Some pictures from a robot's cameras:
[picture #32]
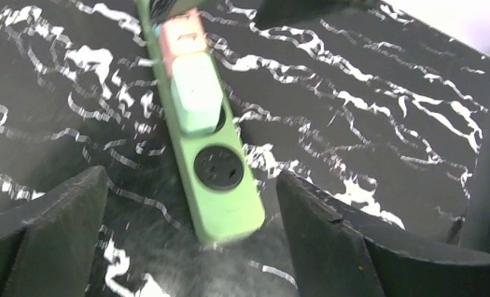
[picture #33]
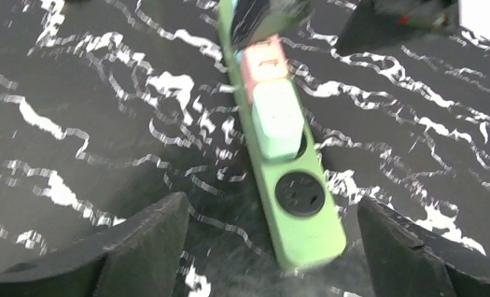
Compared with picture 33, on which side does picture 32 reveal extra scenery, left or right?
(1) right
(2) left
1
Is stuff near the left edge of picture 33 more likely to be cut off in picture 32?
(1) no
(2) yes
2
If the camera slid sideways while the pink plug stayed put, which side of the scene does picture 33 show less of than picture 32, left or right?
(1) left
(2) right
2
